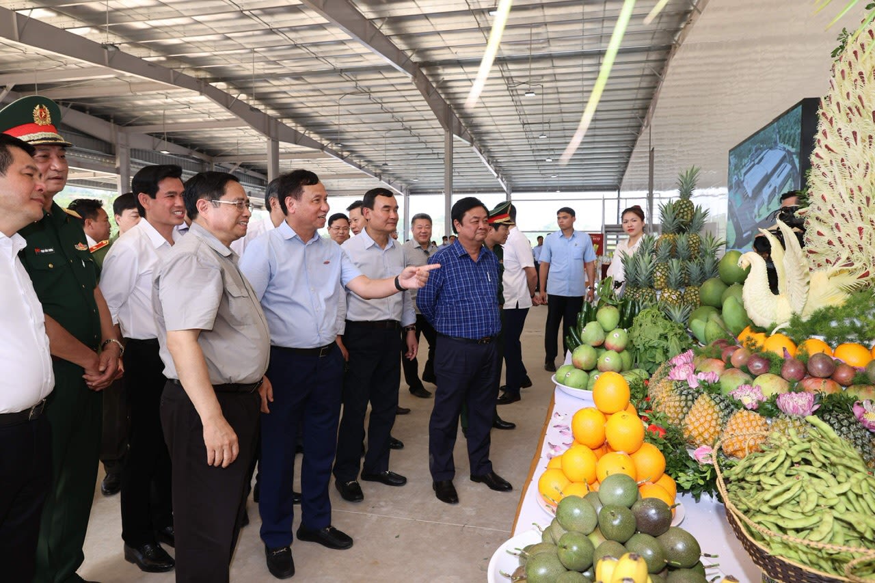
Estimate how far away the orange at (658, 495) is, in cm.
139.8
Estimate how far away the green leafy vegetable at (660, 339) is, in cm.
259.0
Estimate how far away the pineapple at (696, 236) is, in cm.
353.3
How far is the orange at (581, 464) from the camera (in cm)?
154.9
